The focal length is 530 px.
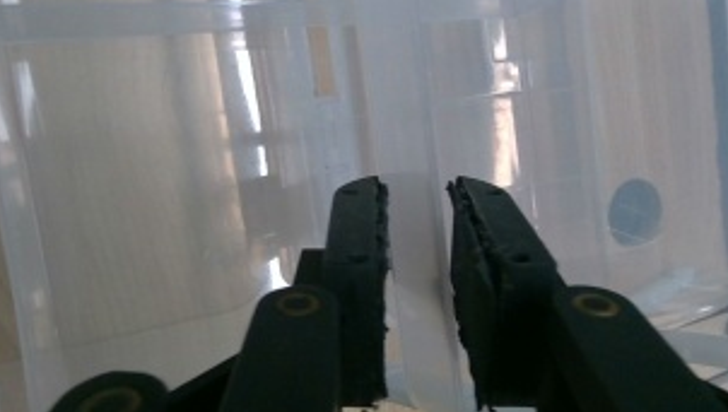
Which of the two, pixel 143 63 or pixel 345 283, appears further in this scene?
pixel 143 63

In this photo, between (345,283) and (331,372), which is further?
(345,283)

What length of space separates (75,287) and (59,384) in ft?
0.147

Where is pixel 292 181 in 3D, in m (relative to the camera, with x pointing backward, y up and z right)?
(-0.275, 0.013, -0.037)

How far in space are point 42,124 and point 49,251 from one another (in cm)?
5.8

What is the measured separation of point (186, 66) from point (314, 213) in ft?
0.319

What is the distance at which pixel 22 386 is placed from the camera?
24.1cm

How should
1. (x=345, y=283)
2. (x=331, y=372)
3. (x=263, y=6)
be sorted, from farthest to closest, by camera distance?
(x=263, y=6) > (x=345, y=283) > (x=331, y=372)

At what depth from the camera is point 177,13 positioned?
25.1 cm

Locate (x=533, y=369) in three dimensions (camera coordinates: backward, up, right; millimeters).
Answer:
(-78, -24, 25)

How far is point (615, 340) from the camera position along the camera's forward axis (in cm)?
6.3

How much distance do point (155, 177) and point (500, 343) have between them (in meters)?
0.216

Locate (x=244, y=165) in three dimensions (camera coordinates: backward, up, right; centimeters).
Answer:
(-26.7, 2.1, -6.0)

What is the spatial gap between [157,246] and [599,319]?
23.0 cm

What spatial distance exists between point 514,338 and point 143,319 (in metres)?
0.224

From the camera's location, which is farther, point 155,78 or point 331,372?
point 155,78

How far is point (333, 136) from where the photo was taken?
277 millimetres

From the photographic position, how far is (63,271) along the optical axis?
0.798 ft

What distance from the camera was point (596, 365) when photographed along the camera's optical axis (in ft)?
0.193

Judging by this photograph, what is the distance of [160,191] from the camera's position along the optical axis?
0.835 feet

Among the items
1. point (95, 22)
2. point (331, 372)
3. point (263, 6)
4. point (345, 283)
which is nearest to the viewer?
point (331, 372)

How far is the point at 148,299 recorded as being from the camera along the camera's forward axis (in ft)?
0.842

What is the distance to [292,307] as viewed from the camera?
7.3 cm
